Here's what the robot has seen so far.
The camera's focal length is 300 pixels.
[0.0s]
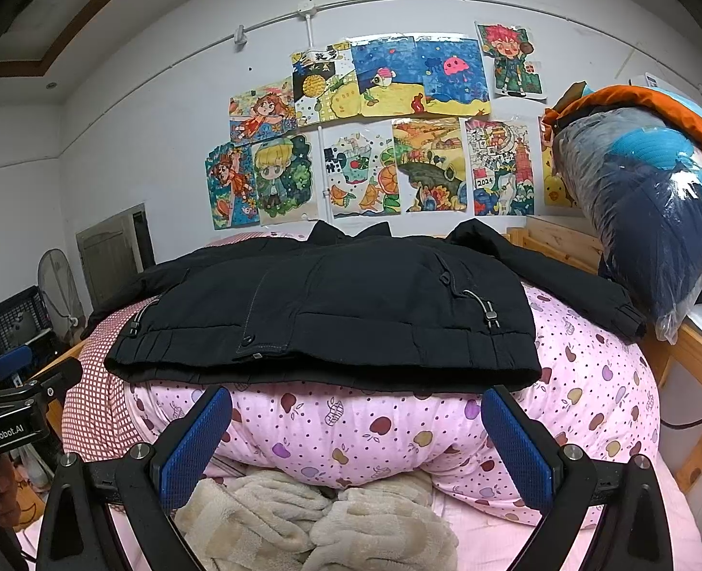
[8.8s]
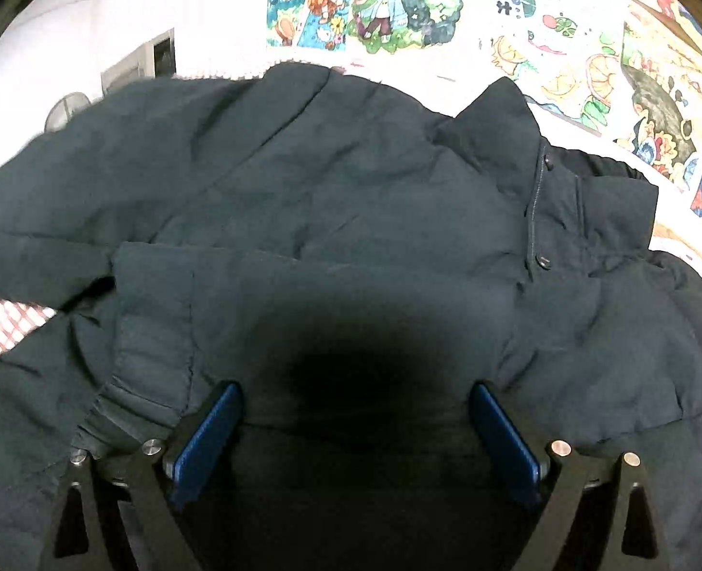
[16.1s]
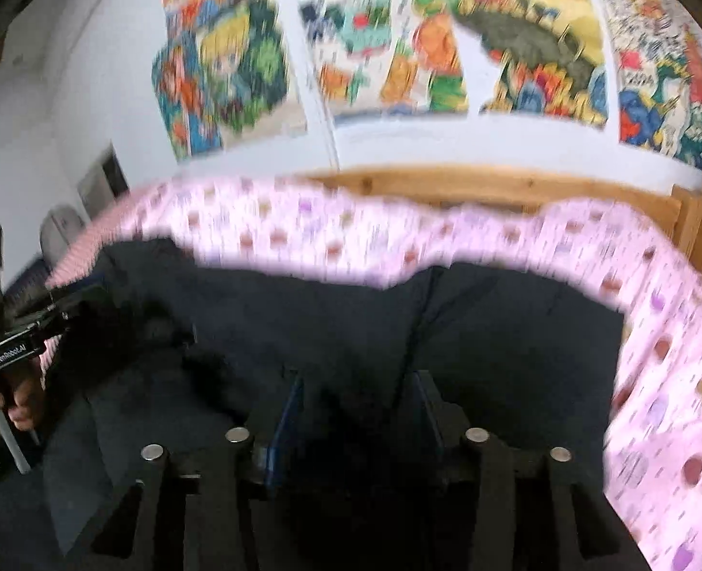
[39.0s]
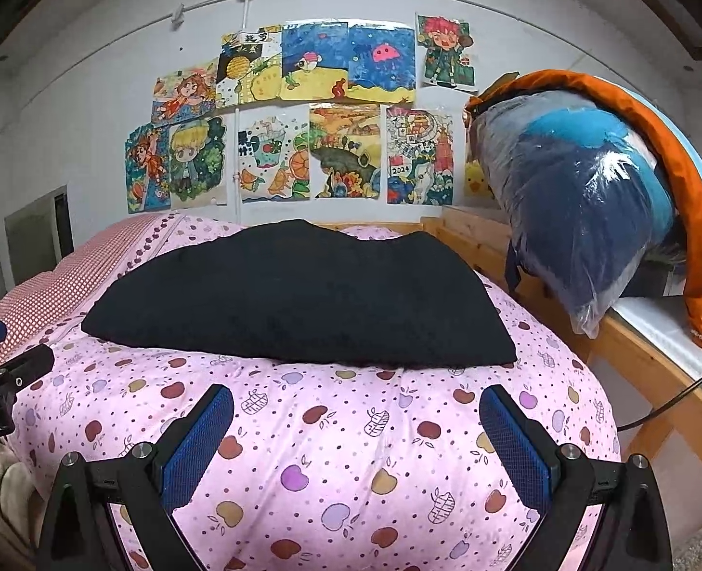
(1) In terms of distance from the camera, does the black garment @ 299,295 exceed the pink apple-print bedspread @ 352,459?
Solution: Yes
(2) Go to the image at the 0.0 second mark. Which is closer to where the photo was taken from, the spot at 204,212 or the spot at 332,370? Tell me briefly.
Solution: The spot at 332,370 is in front.
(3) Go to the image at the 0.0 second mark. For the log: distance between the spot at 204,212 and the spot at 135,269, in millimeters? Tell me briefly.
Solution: Estimated: 567 millimeters.
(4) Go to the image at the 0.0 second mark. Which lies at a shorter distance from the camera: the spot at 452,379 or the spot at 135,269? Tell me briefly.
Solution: It looks like the spot at 452,379 is nearer.
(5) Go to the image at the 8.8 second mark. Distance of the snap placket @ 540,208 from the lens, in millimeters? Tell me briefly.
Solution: I'd say 194 millimeters.
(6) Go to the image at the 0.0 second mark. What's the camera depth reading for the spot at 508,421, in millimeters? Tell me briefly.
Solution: The camera is 82 millimeters from the spot at 508,421.
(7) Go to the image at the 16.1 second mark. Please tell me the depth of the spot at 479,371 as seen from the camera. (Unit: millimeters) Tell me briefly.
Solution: Approximately 136 millimeters.
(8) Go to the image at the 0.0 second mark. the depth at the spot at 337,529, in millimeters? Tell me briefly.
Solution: Looks like 205 millimeters.
